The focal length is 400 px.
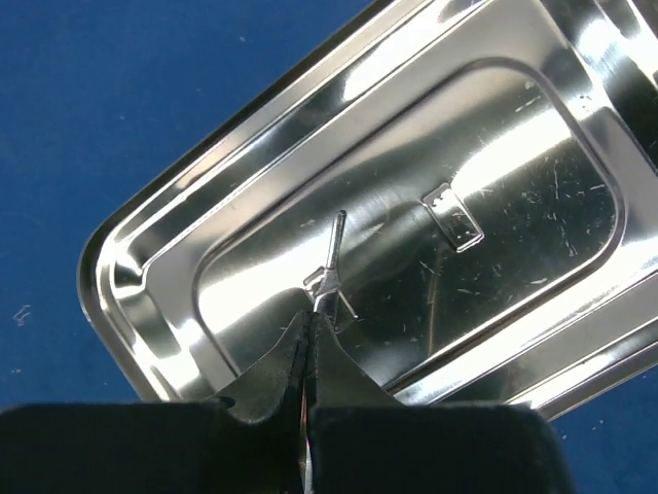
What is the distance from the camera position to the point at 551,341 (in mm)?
153

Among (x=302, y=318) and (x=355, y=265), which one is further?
(x=355, y=265)

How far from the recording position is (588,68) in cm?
14.3

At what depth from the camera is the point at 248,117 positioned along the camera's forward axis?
0.16 meters

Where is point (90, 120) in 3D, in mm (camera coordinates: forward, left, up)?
(178, 110, 58)

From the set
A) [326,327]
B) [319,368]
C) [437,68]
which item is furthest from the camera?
[437,68]

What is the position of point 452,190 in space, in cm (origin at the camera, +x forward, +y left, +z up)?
(15.4, -4.5, 2.3)

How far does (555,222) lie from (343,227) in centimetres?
8.0

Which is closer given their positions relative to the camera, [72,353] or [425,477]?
[425,477]

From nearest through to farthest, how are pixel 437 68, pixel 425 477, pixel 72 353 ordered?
1. pixel 425 477
2. pixel 437 68
3. pixel 72 353

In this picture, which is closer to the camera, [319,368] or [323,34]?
[319,368]

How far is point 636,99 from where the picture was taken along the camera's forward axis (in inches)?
5.53

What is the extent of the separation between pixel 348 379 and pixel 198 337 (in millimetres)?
112

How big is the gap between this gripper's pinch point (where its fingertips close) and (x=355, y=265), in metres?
0.03

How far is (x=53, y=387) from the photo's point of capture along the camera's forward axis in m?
0.19

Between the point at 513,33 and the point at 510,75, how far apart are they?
1.5 centimetres

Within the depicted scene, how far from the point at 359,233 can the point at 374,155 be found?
31 millimetres

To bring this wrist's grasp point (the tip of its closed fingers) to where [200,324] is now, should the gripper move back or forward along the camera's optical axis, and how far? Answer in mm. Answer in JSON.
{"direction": "forward", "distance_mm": 28}

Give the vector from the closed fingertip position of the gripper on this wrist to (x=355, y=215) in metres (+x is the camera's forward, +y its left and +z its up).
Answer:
(0.013, -0.016, 0.038)

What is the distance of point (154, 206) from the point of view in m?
0.17

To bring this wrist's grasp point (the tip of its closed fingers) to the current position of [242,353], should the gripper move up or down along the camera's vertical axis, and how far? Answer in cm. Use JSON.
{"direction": "down", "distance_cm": 2.0}

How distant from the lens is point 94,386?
189 mm

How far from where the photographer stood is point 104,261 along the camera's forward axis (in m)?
0.18

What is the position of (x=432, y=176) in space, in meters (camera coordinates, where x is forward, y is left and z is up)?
(0.155, -0.037, 0.029)

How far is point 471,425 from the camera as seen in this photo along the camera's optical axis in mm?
32

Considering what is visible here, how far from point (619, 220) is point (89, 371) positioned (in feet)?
0.77

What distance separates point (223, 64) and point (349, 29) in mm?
54
